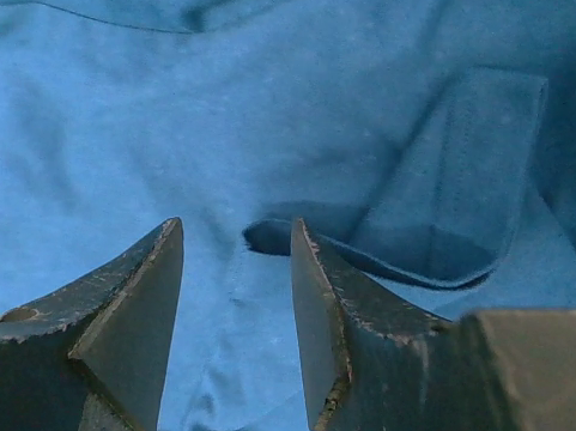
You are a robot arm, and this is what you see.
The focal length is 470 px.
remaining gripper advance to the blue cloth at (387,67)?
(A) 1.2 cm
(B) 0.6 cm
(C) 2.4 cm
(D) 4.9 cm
D

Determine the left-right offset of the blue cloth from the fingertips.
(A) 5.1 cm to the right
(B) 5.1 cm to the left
A

